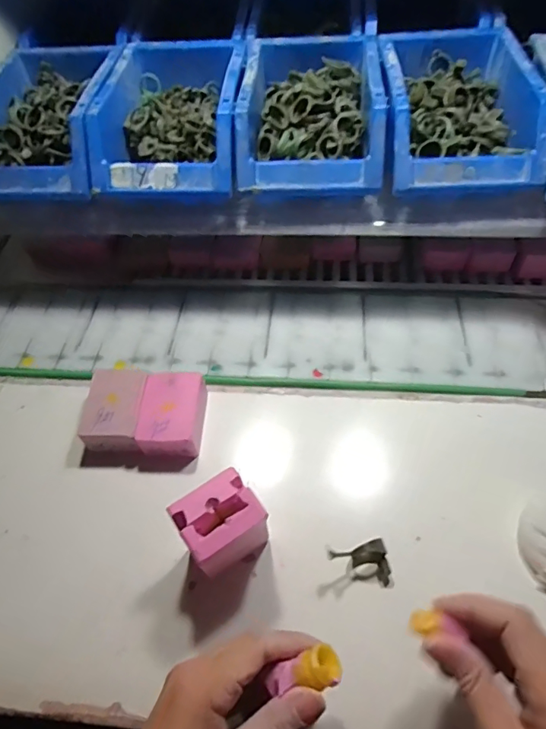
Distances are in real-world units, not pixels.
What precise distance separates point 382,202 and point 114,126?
251 millimetres

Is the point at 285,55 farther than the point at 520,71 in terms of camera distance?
Yes

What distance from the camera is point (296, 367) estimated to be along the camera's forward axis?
1.488 feet

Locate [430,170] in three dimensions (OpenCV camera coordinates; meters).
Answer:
(0.130, -0.160, 0.394)

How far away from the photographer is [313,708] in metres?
0.252

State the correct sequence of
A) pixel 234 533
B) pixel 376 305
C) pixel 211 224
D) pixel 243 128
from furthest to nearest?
pixel 376 305
pixel 211 224
pixel 243 128
pixel 234 533

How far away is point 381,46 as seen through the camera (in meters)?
0.442

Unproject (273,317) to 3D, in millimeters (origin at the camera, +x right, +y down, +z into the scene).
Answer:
(0, -49, 496)

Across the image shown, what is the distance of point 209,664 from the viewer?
0.847 ft

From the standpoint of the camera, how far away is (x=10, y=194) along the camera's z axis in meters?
0.434

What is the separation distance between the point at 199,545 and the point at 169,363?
8.24 inches

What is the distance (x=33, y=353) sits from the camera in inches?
18.89

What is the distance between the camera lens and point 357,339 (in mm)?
472

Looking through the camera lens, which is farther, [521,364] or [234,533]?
[521,364]

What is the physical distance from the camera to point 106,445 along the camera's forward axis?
406 millimetres

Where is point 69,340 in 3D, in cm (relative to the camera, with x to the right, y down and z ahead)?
(-21.0, -2.5, 49.3)

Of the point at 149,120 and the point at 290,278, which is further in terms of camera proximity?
the point at 290,278

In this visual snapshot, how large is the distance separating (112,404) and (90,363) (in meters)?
0.087

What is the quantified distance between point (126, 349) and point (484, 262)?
0.388 m

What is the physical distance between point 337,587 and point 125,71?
0.488 meters

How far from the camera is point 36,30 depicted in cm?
54.3

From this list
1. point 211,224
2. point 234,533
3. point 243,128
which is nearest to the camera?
point 234,533

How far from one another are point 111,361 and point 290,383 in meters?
0.177
